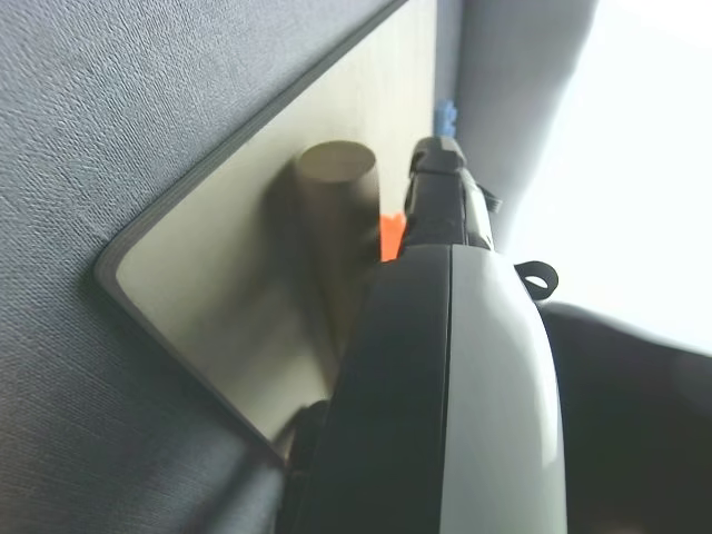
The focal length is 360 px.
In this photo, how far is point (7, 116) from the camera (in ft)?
0.170

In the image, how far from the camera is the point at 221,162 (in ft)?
0.294
